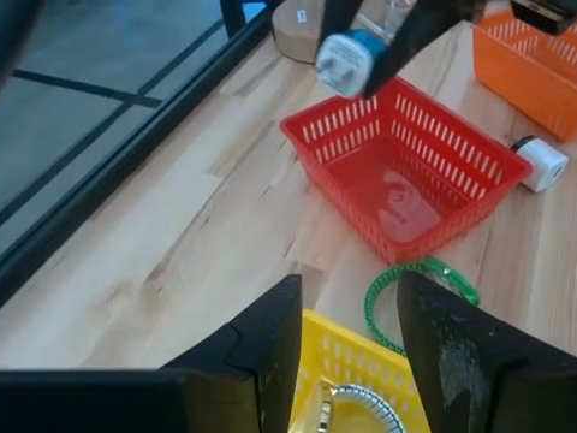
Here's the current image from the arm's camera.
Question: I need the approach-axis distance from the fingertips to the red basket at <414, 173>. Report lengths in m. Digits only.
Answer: 0.230

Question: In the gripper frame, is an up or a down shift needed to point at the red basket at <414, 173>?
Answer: down

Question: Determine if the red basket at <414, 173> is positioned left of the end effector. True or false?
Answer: false

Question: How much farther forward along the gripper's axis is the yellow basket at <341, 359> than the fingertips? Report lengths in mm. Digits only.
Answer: 73

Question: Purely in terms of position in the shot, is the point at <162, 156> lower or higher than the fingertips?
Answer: higher

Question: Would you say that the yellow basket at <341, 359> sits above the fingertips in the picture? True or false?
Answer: false

